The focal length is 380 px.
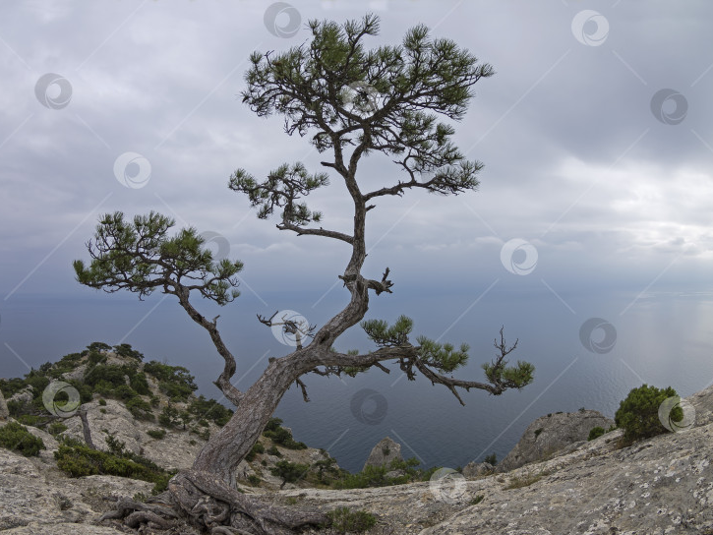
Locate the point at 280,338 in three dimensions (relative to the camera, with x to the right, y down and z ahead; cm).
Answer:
(-209, 194, 1041)

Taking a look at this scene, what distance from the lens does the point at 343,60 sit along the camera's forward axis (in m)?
8.27

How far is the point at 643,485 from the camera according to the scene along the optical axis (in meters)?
5.27

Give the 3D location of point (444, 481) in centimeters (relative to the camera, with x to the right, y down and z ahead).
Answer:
(206, 506, 914)

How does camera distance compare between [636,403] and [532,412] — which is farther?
[532,412]

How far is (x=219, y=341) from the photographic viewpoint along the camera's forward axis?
1013 centimetres

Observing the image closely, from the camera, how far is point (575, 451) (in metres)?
9.16

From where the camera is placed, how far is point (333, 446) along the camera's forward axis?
5110 cm

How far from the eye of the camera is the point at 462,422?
207ft

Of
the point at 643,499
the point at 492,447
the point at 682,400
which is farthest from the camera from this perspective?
the point at 492,447

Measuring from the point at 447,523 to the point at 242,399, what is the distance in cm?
503

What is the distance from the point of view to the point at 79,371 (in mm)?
30436

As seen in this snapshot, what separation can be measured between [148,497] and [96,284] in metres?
5.12

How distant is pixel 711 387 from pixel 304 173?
35.9 ft

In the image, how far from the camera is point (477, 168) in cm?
971

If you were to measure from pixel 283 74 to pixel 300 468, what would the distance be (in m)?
25.6

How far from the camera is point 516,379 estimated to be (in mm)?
8891

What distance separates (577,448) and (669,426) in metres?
3.34

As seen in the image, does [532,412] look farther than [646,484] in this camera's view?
Yes

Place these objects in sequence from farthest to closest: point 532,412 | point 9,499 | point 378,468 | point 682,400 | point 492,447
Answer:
point 532,412
point 492,447
point 378,468
point 682,400
point 9,499

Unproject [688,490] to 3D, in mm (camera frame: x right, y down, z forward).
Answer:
(4005, 2687, 4739)

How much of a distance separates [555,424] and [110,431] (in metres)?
23.7

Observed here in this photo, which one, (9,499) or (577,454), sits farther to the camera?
(577,454)
